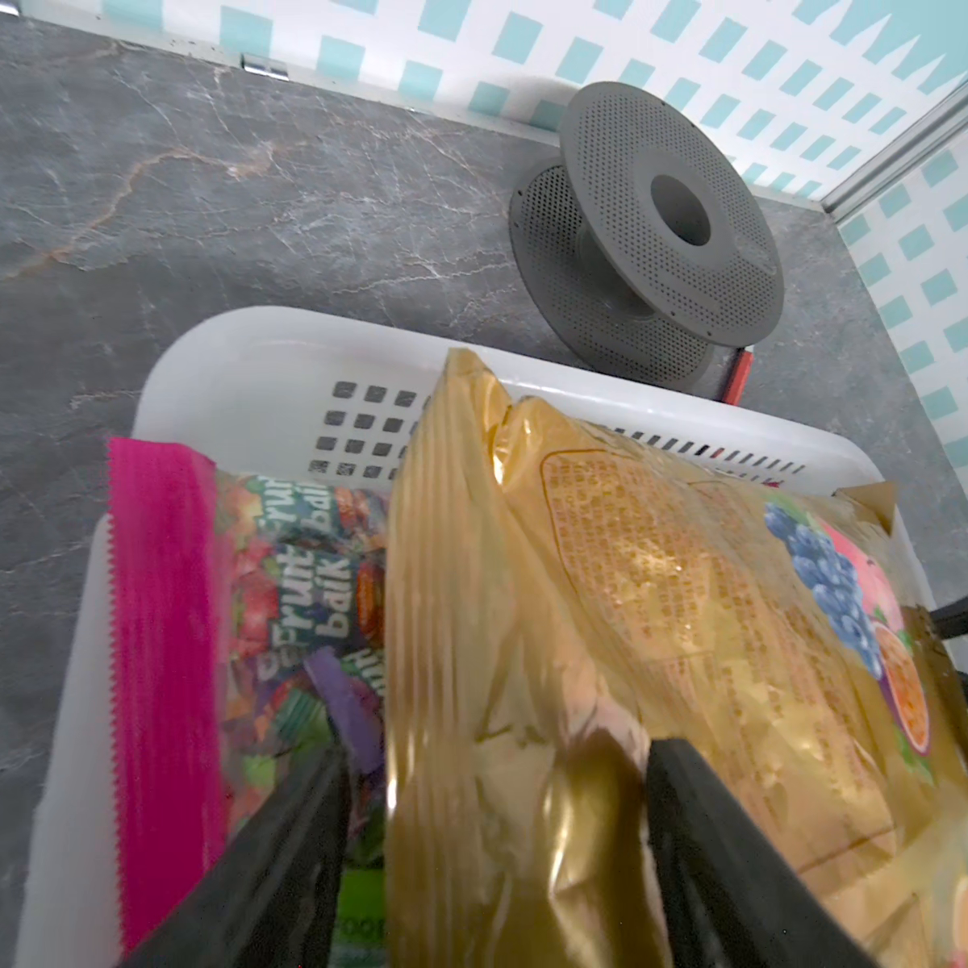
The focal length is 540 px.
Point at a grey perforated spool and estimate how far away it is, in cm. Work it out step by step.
Position in the image: (689, 247)
Edge pixels: (589, 85), (753, 343)
Size in the image = √((753 − 589)² + (343 − 85)²) = 306 px
True size ≈ 19.5 cm
Depth = focal length × true size / size in the image = 540 × 19.5 / 306 = 34.4 cm
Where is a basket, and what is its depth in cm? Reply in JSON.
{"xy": [285, 391], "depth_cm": 17.0}
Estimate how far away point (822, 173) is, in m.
0.673
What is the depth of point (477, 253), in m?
0.358
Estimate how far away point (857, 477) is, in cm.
29.3
